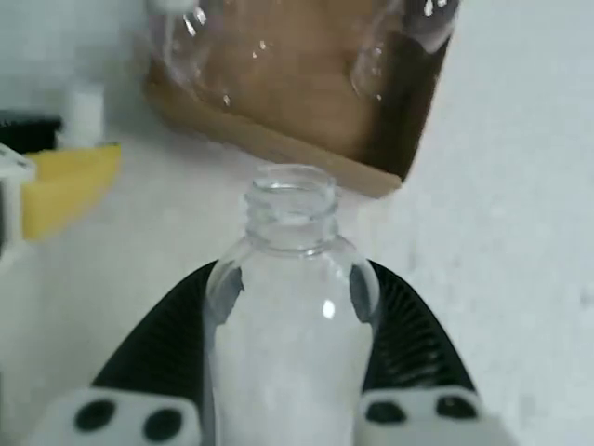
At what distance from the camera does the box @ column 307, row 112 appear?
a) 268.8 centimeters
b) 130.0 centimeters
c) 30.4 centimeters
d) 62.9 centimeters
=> c
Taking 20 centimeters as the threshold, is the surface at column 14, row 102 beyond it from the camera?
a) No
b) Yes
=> b
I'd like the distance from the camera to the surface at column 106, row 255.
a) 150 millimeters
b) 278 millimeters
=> b
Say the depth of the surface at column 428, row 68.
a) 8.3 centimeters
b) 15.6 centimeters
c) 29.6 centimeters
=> c
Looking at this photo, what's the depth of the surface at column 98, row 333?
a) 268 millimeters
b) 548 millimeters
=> a
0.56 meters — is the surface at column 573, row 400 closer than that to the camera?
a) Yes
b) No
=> a
